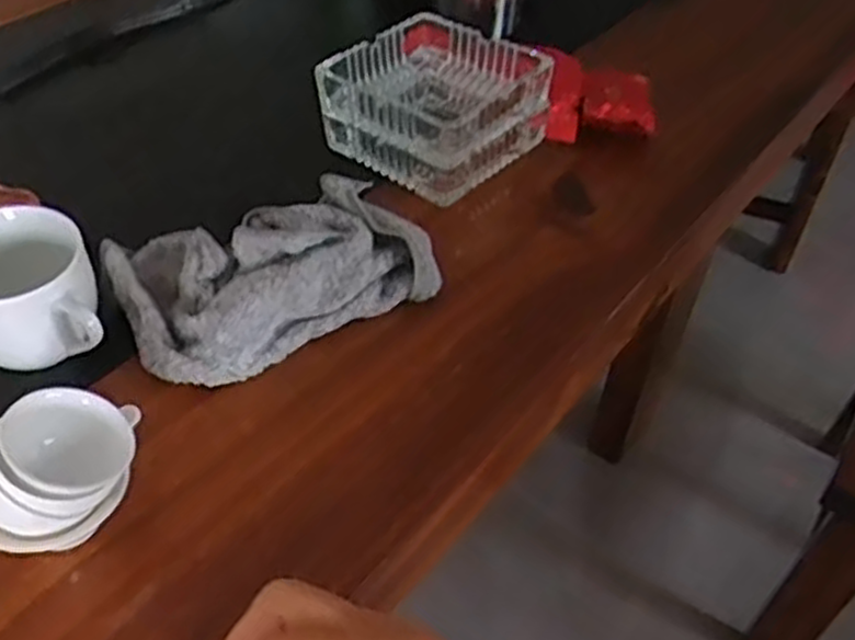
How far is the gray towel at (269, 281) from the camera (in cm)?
49.9
